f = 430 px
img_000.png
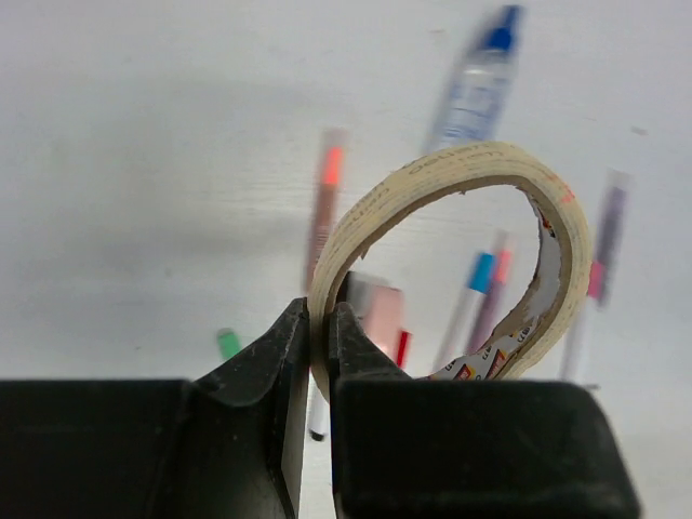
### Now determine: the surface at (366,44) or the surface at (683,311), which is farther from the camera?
the surface at (683,311)

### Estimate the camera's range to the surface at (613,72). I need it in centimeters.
36.0 cm

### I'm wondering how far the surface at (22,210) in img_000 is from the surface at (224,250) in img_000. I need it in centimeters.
12.0 cm

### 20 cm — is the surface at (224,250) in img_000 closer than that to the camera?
no

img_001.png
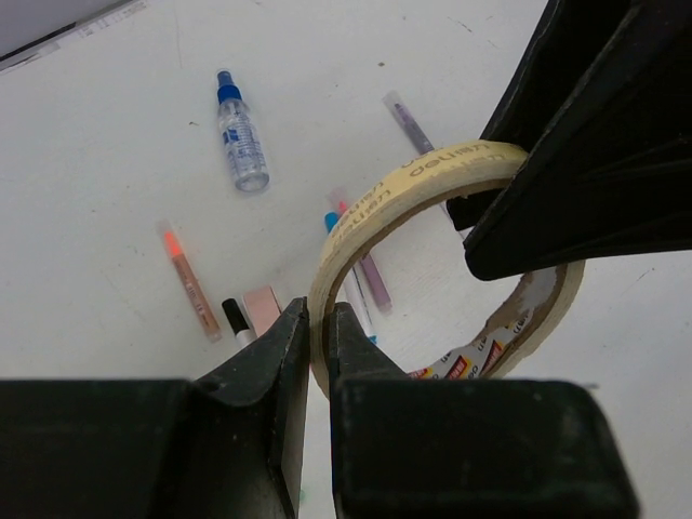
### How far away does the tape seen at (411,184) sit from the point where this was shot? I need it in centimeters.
11.0 cm

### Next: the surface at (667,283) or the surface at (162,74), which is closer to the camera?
the surface at (667,283)

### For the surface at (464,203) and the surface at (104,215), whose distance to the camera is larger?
the surface at (104,215)

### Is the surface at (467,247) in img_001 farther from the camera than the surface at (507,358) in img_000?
no

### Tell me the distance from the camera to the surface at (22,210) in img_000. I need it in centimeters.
25.1 cm

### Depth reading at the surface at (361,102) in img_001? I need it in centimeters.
43.4 cm

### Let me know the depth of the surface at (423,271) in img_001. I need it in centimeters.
37.3 cm

